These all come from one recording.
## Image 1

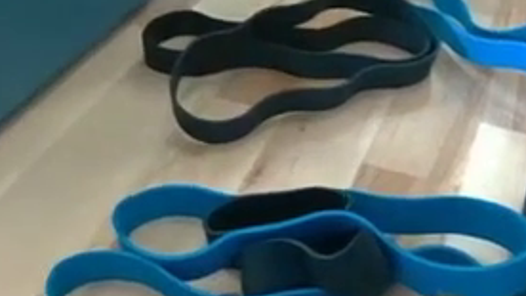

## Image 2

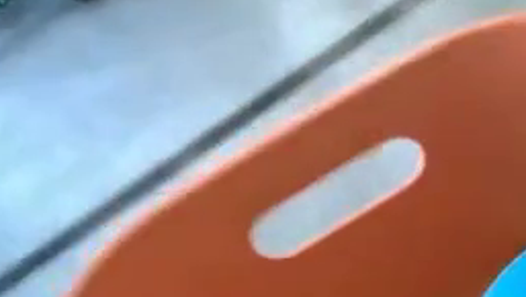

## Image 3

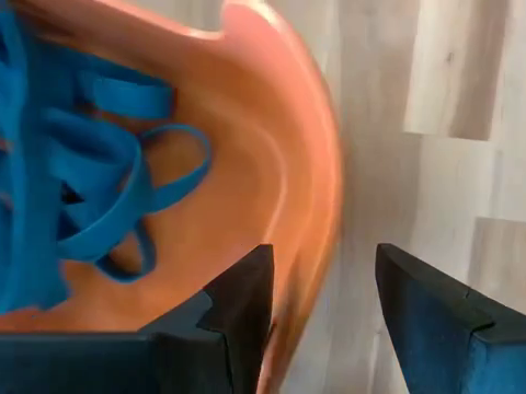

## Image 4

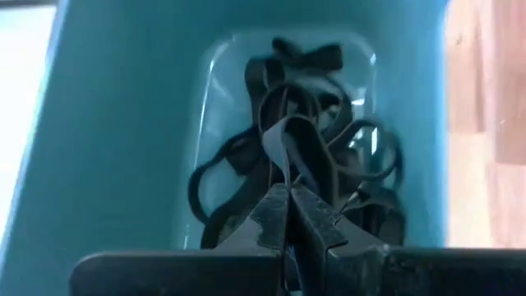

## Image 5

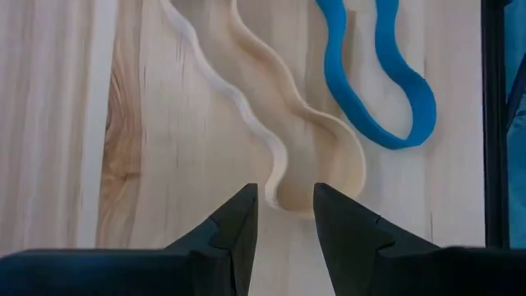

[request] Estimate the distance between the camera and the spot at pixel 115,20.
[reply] Approximately 11.7cm.
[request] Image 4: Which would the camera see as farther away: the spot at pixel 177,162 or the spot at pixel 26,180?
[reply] The spot at pixel 177,162.
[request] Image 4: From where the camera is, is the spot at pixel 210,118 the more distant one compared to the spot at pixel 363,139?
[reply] Yep.
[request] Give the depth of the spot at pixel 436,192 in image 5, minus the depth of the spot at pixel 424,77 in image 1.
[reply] -15.5cm.
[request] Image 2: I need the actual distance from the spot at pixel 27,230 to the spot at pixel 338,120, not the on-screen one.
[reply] Approximately 187.3cm.
